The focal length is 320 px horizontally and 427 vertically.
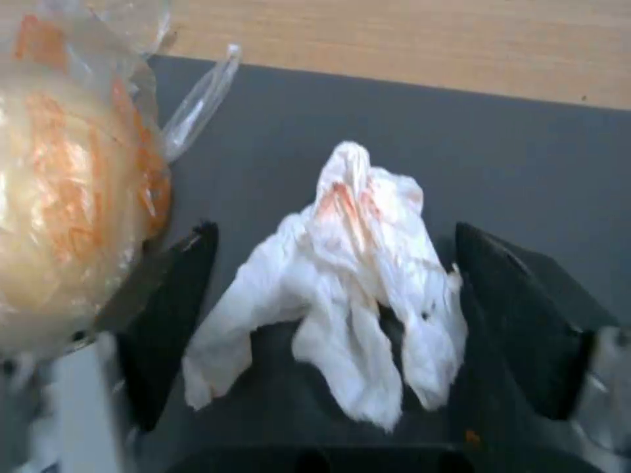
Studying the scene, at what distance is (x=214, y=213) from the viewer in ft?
0.486

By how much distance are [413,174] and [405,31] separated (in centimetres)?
12.0

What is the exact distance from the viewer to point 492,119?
0.179 m

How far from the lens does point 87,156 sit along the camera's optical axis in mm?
108

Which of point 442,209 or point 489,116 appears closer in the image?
point 442,209

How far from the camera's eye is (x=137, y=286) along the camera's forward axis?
8.7 centimetres

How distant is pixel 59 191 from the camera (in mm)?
101

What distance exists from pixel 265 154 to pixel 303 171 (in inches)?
0.90

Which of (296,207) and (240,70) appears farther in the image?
(240,70)

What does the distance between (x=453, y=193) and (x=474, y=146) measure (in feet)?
0.102

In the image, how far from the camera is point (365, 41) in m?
0.229

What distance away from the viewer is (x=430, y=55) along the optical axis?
0.711ft

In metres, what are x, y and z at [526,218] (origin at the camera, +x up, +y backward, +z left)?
(0.005, -0.143, -0.093)

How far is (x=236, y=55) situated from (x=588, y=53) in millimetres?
236

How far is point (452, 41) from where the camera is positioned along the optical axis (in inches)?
8.92

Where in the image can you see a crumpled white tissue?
(342, 276)

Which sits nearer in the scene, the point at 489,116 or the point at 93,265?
the point at 93,265

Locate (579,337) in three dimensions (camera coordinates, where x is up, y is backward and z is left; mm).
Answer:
(-18, -73, -60)
